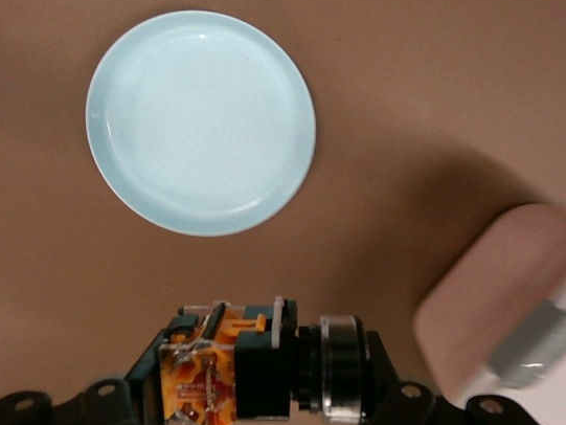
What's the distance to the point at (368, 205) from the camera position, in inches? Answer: 15.3 inches
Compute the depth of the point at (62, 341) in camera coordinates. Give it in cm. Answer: 42.6 centimeters
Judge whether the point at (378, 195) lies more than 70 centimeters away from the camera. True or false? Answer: False
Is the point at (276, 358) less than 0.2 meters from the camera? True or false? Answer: True
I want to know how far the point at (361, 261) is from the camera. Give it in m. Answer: 0.411 meters
